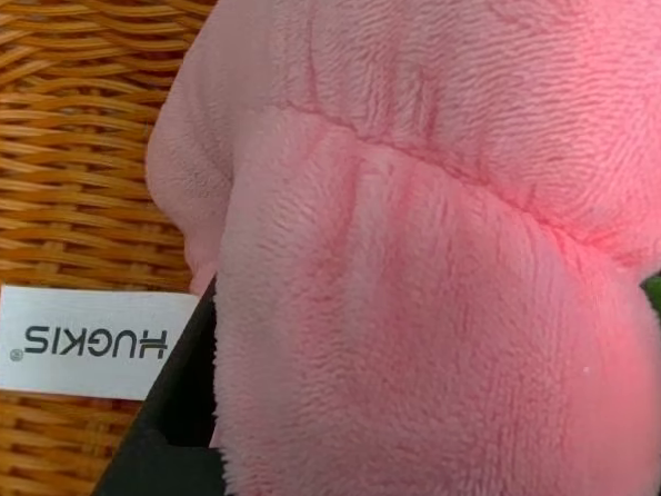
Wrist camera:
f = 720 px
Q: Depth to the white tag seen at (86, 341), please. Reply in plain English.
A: The camera is 19.1 cm from the white tag seen at (86, 341).
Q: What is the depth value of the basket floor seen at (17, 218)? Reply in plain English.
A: Its depth is about 20.3 cm.
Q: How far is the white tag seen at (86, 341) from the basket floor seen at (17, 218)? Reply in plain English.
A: Looks like 4.1 cm.
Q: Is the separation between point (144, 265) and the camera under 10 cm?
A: no
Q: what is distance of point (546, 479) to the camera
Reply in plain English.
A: Maybe 6.1 cm.
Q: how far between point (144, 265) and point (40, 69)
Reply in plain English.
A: approx 6.6 cm
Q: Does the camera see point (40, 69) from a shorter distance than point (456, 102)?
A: no
